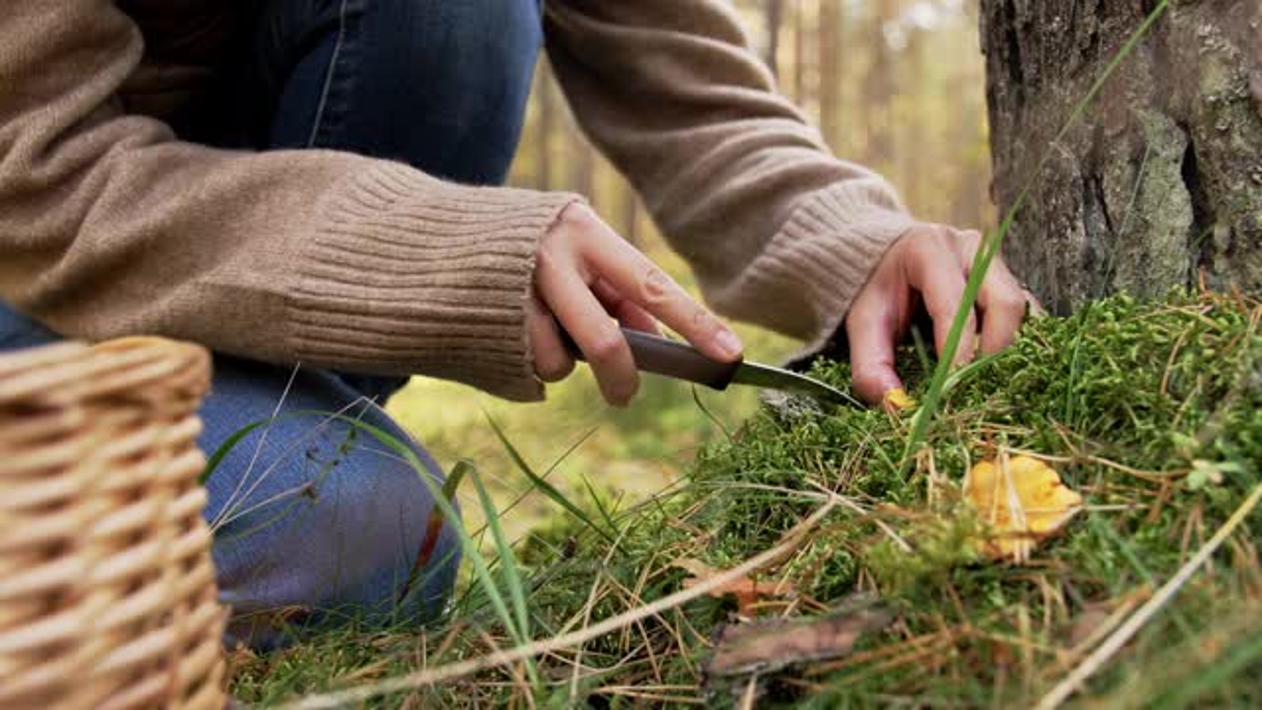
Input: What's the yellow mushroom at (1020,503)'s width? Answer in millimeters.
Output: 48
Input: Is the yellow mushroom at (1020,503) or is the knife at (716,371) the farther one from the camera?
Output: knife
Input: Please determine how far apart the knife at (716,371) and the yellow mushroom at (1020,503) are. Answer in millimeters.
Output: 239
